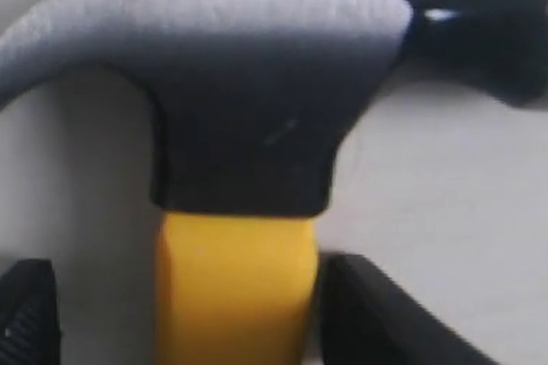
Alignment to the hammer, two components please: lateral and vertical. Measure in inches. -> Shift it 0.3 inches right and 1.9 inches up.
Range to the hammer? Measure in inches. -> Around 3.6 inches.
